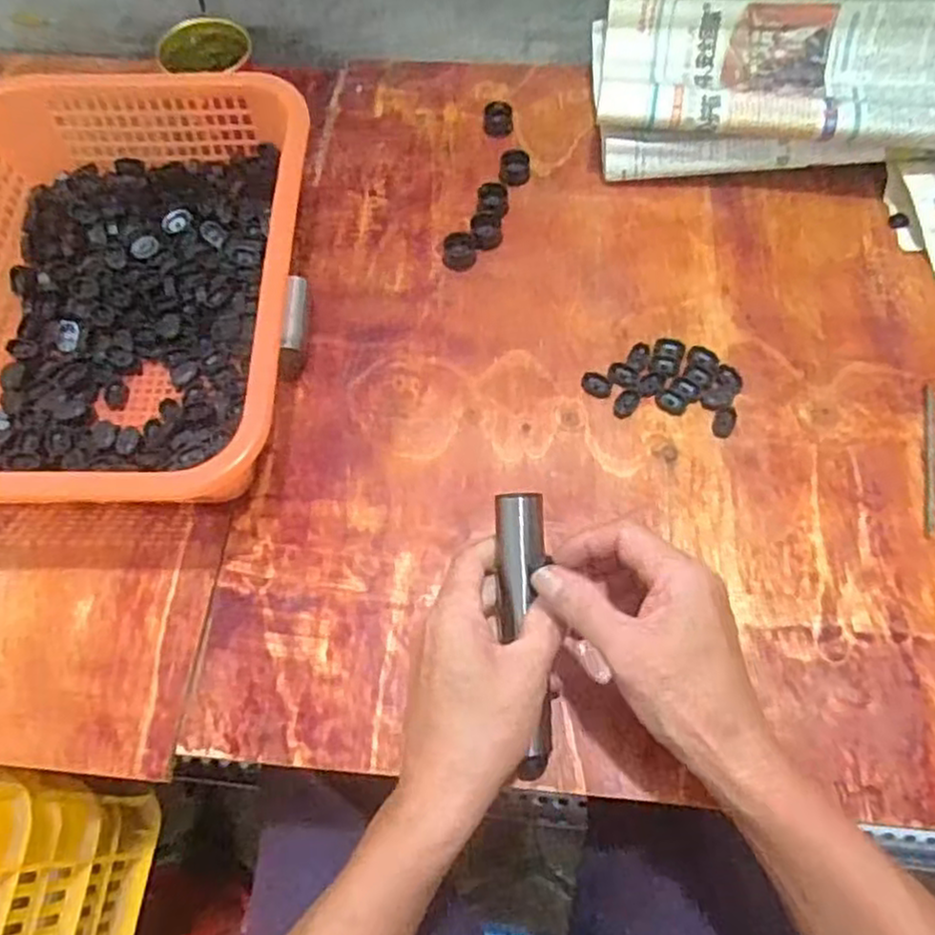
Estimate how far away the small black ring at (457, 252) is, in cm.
57.4
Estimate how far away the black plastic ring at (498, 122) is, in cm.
63.1
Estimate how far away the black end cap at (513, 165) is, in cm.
60.4
